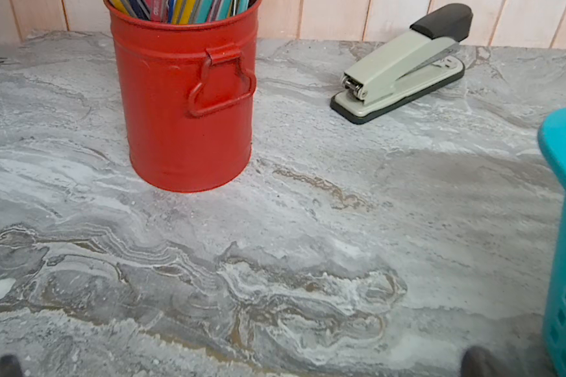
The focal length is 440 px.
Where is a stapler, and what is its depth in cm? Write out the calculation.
Pixel: (411, 67)
Opposite edges: (392, 40), (420, 96)
Span in the image = √((420 − 392)² + (96 − 40)²) = 63 px
Physical span ≈ 5.7 cm
Depth = focal length × physical span ÷ span in the image = 440 × 5.7 ÷ 63 = 39.8 cm
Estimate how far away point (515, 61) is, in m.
0.450
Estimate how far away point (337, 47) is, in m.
0.459
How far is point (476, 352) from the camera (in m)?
0.089
